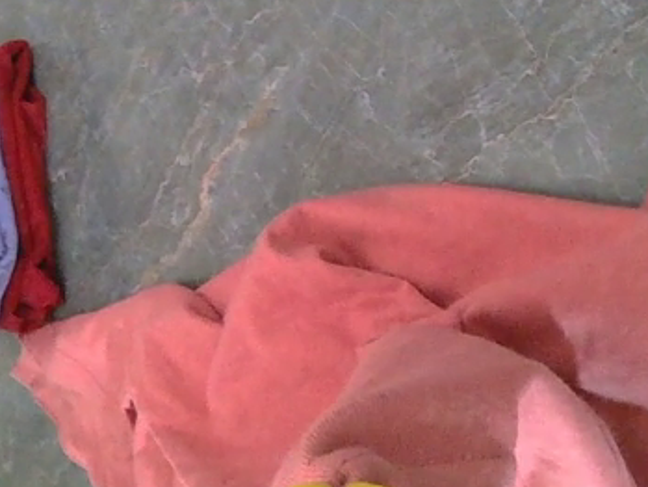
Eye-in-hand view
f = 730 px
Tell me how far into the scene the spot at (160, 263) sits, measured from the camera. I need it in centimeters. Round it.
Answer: 44 cm
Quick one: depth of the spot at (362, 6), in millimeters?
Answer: 324 mm
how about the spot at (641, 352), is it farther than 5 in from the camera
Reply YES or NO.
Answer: YES
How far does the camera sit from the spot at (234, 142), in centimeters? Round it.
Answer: 39 cm
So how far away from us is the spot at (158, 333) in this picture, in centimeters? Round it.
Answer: 40 cm
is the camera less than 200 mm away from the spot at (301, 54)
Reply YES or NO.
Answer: NO
